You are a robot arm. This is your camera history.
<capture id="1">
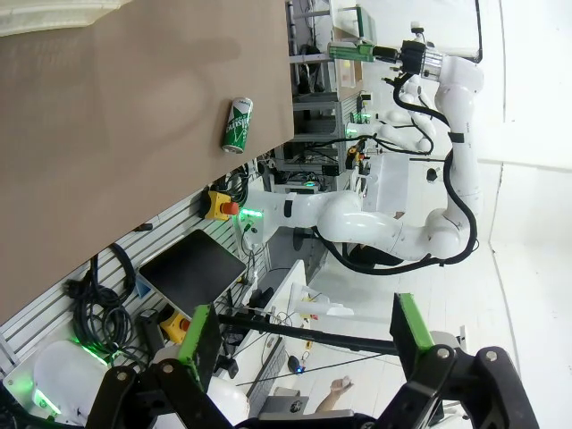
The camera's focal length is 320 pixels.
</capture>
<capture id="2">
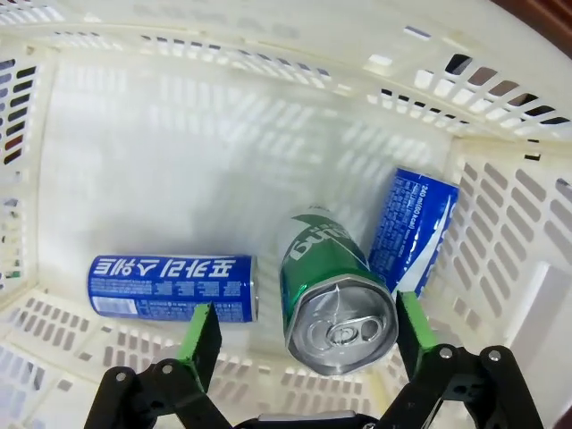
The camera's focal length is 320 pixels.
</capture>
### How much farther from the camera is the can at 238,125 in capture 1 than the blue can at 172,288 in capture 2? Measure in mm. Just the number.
515

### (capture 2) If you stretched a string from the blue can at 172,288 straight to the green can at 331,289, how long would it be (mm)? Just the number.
135

